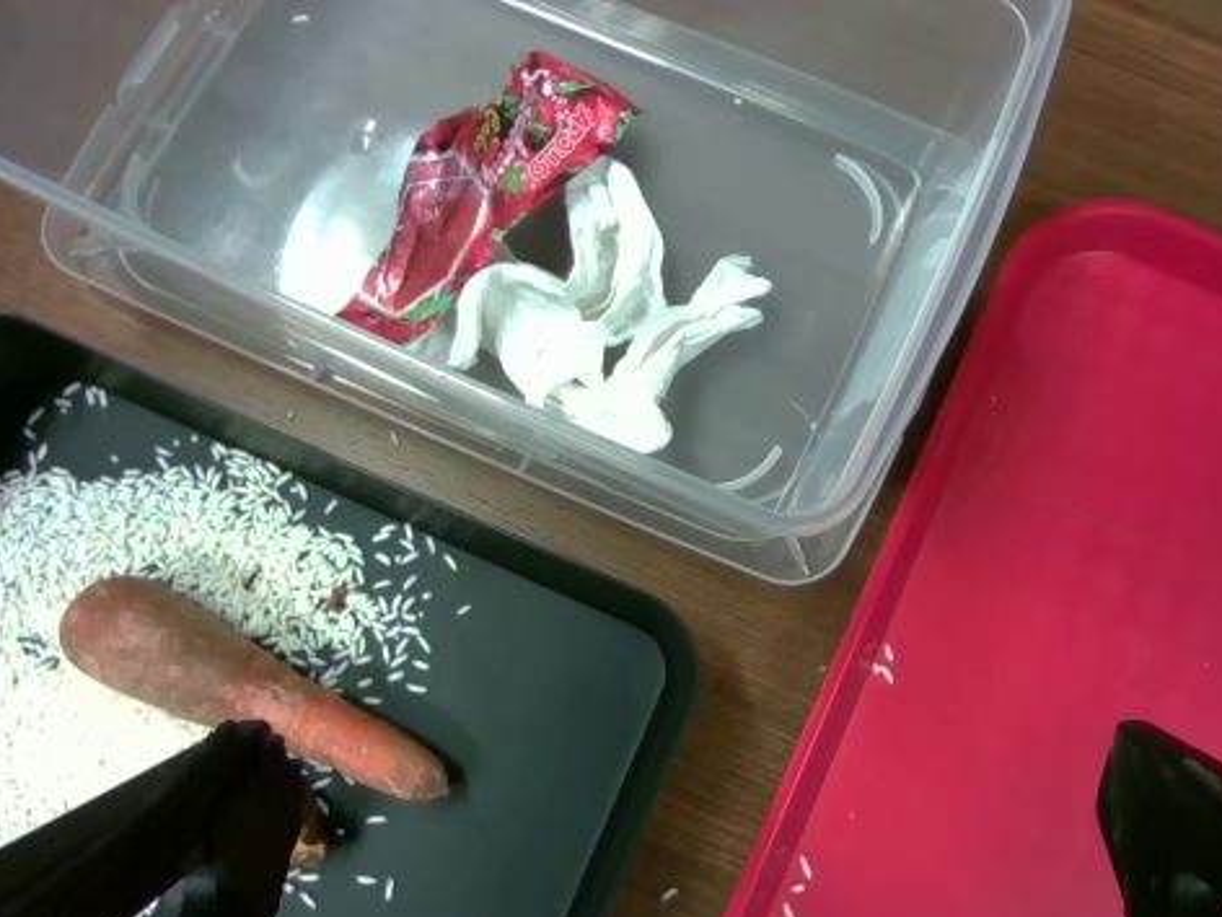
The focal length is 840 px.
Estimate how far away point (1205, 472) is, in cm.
30.8
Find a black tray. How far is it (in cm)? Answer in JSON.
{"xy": [557, 685], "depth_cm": 28.5}
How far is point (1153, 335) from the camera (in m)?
0.319
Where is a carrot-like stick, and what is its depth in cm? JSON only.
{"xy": [236, 679], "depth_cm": 25.7}
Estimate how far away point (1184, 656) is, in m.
0.293
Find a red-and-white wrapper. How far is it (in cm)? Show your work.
Pixel: (480, 192)
Endpoints: (419, 143), (506, 231)
Apparent size = √((506 − 419)² + (231 − 143)²) = 124 px
Actual size ≈ 4.0 cm
Distance = focal length × actual size / apparent size = 840 × 4.0 / 124 = 27.1 cm
